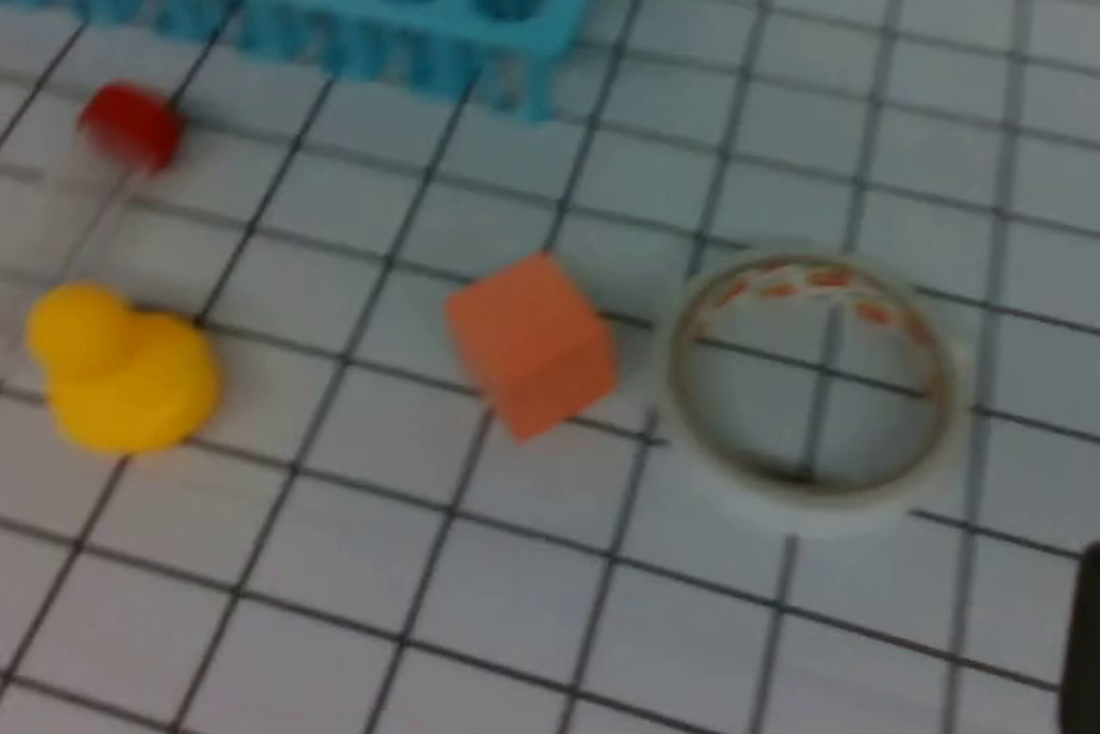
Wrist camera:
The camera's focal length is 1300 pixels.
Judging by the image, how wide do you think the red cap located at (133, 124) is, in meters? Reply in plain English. The physical width of the red cap located at (133, 124) comes out to 0.033 meters.
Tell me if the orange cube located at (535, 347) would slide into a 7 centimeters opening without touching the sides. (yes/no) Yes
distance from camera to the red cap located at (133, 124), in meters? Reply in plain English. Measured from the camera, the red cap located at (133, 124) is 0.444 meters away.
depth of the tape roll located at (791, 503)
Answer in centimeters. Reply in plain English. In this image, the depth of the tape roll located at (791, 503) is roughly 36.8 centimeters.
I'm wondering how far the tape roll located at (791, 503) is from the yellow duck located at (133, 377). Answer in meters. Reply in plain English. The vector from the yellow duck located at (133, 377) to the tape roll located at (791, 503) has a length of 0.193 meters.
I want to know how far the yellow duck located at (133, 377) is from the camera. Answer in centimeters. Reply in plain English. Measured from the camera, the yellow duck located at (133, 377) is 38.1 centimeters away.
